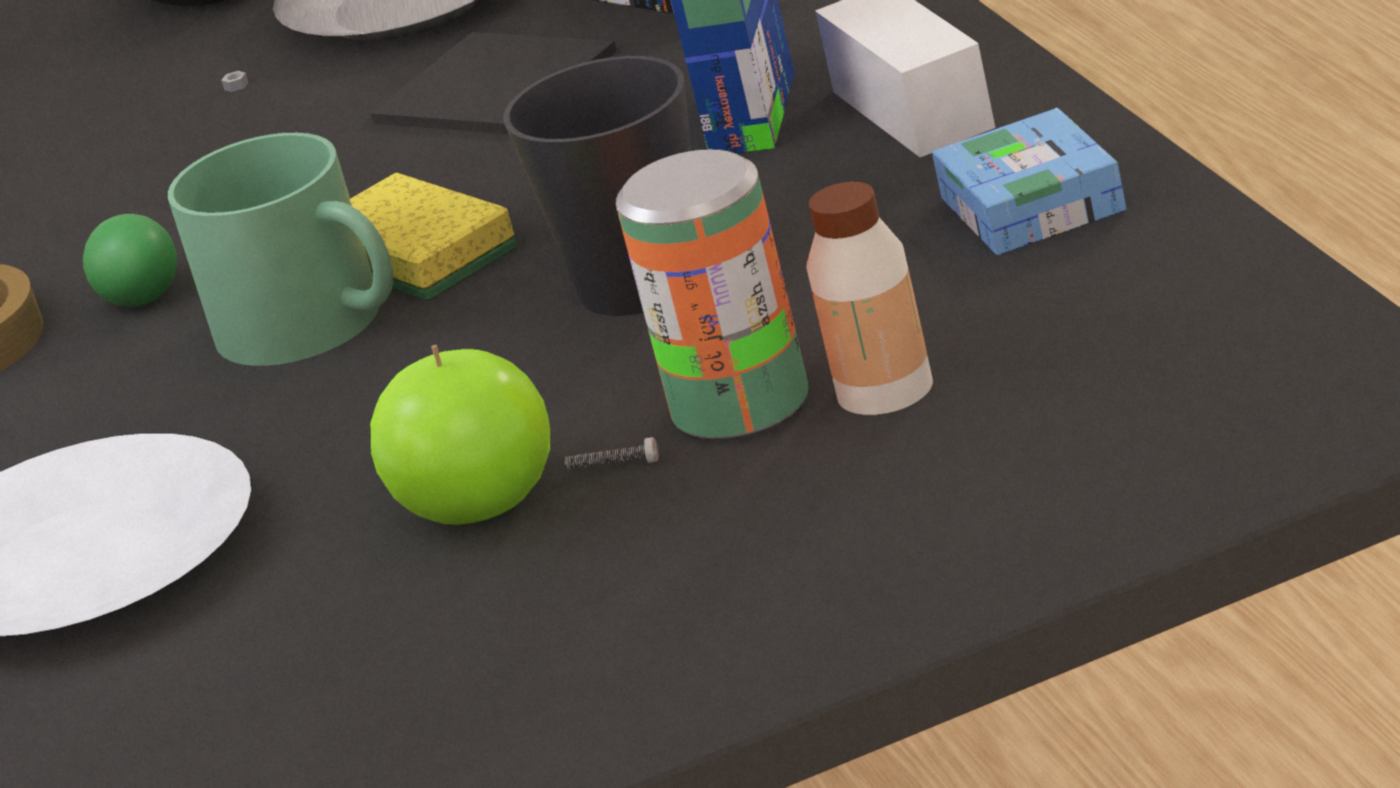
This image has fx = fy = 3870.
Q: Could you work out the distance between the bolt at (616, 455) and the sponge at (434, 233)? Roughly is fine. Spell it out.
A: Twenty-six centimetres.
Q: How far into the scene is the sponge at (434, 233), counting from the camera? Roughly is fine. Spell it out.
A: Two hundred centimetres.
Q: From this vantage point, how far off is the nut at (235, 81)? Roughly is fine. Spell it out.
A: Two hundred twenty-eight centimetres.
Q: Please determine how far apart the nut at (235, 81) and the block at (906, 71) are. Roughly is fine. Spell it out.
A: Forty-eight centimetres.
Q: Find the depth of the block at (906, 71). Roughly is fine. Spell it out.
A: One hundred ninety-eight centimetres.
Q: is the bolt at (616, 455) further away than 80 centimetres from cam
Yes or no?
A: Yes.
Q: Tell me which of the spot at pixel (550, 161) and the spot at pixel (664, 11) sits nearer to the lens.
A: The spot at pixel (550, 161).
